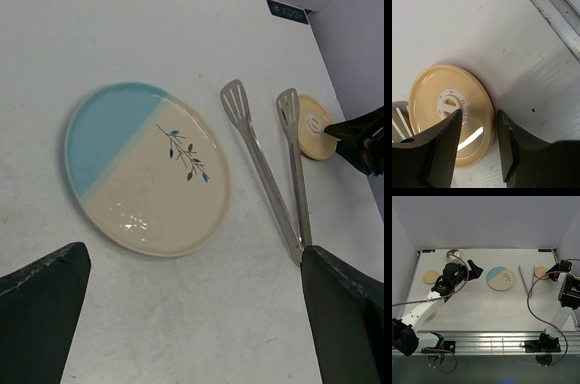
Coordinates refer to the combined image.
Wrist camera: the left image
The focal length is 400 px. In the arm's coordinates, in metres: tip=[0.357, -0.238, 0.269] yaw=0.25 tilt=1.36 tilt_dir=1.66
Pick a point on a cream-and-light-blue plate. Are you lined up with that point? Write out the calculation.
Cream-and-light-blue plate: pixel (149, 184)
Where the gripper would land if it went straight down: (25, 325)
Error right in the picture ≈ 0.098 m
Error up in the picture ≈ 0.159 m
Picture right, in the arm's axes = (cos(yaw), sin(yaw)) = (cos(0.25), sin(0.25)) = (0.969, 0.247)
Picture up, in the arm's axes = (-sin(yaw), cos(yaw)) = (-0.247, 0.969)
Move = error right × picture right + error up × picture up = 0.098 × (0.969, 0.247) + 0.159 × (-0.247, 0.969) = (0.056, 0.178) m
New position = tip + move = (0.357, -0.238) + (0.056, 0.178) = (0.413, -0.060) m
Distance to move = √(0.056² + 0.178²) = 0.187 m
Lined up (within 0.02 m)? 0.187 ≥ 0.02, so no
